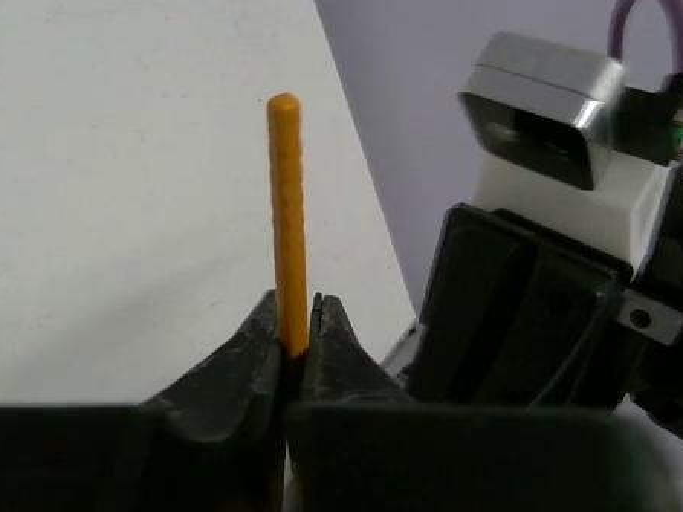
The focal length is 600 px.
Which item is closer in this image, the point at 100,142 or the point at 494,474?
the point at 494,474

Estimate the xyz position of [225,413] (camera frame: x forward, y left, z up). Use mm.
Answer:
(75, 15, -20)

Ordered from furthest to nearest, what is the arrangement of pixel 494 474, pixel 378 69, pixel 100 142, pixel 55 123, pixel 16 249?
1. pixel 378 69
2. pixel 100 142
3. pixel 55 123
4. pixel 16 249
5. pixel 494 474

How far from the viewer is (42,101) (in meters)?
0.344

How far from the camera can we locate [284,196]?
96mm

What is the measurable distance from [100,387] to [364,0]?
57.7 centimetres

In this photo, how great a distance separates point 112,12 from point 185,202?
141mm

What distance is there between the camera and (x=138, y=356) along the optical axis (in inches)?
14.58

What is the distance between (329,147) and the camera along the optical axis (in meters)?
0.650

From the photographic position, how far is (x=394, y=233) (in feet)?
2.635

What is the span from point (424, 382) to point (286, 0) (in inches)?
21.33

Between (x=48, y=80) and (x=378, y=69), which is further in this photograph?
(x=378, y=69)

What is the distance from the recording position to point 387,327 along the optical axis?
2.246ft

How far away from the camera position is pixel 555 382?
0.185 meters

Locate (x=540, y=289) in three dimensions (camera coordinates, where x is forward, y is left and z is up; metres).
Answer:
(0.188, -0.062, -0.010)

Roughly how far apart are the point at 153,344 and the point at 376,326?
1.055 feet

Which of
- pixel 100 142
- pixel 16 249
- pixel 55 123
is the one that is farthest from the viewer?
pixel 100 142

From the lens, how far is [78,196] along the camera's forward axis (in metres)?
0.354

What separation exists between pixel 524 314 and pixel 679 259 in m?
0.081

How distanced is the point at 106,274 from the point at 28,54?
0.137 metres

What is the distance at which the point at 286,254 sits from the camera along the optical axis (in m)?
0.102

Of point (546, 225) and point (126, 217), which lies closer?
point (546, 225)

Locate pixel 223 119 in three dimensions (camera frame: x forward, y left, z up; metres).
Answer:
(0.496, 0.098, 0.114)
